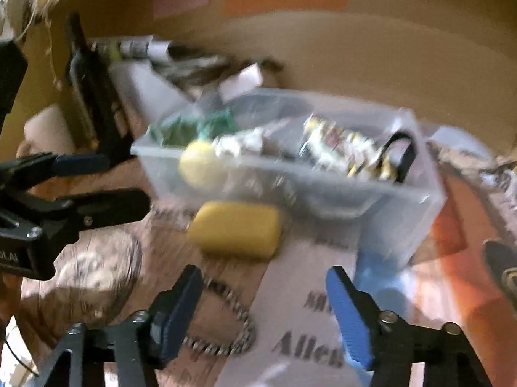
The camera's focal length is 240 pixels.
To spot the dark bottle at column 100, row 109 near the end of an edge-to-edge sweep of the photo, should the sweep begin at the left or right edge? right
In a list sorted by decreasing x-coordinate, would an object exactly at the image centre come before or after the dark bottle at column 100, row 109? before
